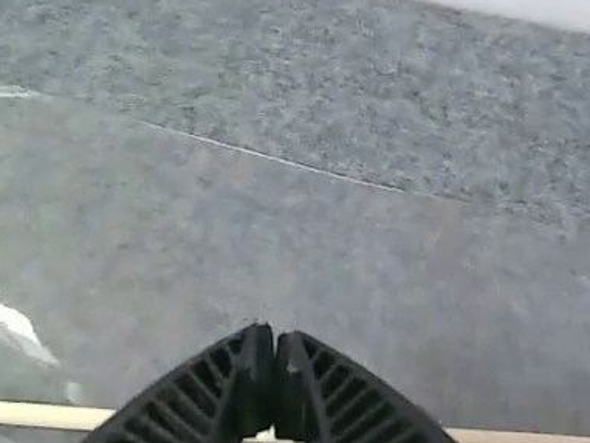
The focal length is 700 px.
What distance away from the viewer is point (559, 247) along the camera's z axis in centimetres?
20.3

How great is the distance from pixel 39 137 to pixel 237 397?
15.2 cm

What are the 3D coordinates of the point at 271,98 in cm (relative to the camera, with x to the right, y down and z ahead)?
(-0.8, -4.2, 24.0)

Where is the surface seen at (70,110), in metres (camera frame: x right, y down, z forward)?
(-0.075, -0.037, 0.241)

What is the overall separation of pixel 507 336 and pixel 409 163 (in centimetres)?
6.4

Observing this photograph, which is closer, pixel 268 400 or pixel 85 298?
pixel 268 400

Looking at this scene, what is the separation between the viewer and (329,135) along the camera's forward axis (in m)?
0.230

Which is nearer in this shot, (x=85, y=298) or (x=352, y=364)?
(x=352, y=364)

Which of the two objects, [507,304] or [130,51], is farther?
[130,51]

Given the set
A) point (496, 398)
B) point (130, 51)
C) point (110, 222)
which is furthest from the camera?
point (130, 51)

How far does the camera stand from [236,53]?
9.91 inches

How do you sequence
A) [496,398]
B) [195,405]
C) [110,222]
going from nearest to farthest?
[195,405] < [496,398] < [110,222]

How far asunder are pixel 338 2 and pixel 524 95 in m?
0.078

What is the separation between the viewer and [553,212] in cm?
20.9

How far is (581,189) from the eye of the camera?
0.699 ft

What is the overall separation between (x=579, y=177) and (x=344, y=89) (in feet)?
0.271

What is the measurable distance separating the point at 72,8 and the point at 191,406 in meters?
0.205

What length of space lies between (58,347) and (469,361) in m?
0.112

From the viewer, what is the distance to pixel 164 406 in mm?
107

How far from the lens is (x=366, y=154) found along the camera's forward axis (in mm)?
225

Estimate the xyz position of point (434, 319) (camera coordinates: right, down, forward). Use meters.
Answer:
(0.039, 0.027, 0.193)

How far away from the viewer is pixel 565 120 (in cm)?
22.8

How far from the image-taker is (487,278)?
0.199 meters
